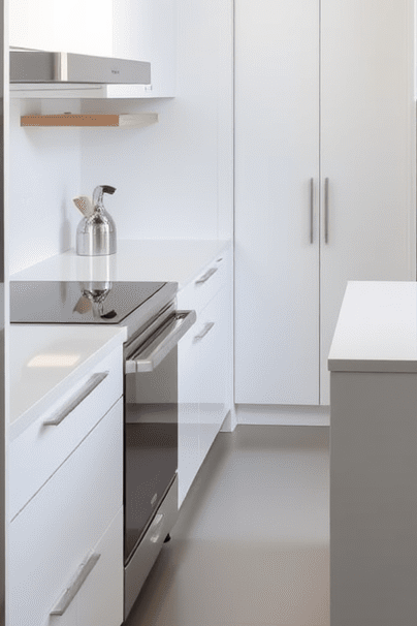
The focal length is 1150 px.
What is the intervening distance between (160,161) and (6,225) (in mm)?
3164

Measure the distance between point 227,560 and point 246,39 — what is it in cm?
226

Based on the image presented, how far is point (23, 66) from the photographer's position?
2.52 m

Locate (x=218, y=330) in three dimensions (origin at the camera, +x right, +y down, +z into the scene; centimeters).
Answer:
(4, 6, 477)

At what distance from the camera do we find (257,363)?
5138 millimetres

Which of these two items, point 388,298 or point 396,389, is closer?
point 396,389

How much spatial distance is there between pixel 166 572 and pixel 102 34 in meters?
1.68

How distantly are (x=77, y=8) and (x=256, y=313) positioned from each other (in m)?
2.13

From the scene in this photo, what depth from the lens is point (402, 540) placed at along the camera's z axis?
2604 mm

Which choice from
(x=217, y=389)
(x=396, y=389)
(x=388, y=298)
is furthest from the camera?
(x=217, y=389)

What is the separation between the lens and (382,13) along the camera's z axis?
4.81m

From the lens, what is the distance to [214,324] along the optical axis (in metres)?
4.66

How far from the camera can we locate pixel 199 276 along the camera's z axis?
13.9 feet

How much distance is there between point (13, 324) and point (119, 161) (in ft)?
6.72

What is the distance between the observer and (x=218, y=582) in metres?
3.61

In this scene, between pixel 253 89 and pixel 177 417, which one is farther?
pixel 253 89

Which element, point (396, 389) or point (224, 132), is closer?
point (396, 389)

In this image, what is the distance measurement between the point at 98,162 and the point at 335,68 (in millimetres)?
1118

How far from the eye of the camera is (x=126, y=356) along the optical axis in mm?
3083

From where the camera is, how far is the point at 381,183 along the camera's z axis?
4.93 m

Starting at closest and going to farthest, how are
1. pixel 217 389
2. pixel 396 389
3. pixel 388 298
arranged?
pixel 396 389 → pixel 388 298 → pixel 217 389

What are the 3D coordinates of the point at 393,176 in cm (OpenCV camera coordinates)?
(80, -59, 493)

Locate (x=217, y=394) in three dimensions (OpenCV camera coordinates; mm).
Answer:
(39, 320, 4756)
